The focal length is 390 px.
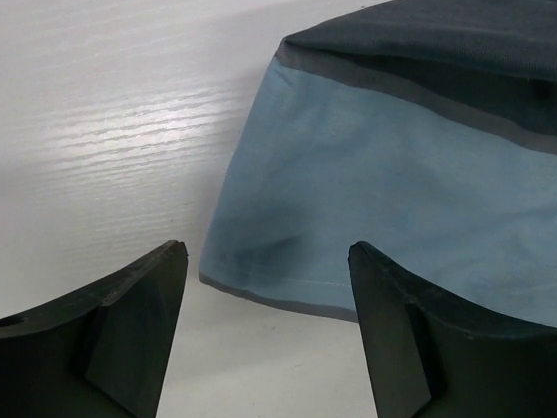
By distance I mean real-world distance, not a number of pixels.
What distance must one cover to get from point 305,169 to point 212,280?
0.239 feet

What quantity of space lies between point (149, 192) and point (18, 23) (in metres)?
0.092

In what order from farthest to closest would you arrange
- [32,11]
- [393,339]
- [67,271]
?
[67,271]
[32,11]
[393,339]

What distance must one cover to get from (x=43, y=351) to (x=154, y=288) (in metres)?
0.044

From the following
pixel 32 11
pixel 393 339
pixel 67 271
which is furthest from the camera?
pixel 67 271

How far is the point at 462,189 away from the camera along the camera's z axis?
7.42 inches

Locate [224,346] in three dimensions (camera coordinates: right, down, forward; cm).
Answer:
(-2.9, 7.3, 21.0)

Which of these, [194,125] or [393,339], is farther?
[194,125]

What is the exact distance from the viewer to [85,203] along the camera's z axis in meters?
0.187

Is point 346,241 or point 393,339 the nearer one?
point 393,339

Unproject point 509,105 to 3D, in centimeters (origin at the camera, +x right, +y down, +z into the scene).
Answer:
(10.9, -4.9, 18.1)

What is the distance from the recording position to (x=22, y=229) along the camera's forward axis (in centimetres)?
18.6

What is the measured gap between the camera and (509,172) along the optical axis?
0.185 meters

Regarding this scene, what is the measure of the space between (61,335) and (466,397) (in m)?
0.062

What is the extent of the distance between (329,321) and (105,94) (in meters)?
0.159

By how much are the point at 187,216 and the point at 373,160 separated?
0.310 feet

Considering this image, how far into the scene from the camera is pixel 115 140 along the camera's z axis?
18.5 cm

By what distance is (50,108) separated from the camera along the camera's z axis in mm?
178

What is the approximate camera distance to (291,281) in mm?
202

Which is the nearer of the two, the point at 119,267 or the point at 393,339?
the point at 393,339

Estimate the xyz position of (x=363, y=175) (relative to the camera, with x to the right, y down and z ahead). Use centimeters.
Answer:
(4.0, -1.6, 18.6)

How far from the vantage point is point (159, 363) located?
0.329 ft

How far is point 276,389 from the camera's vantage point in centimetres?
21.8
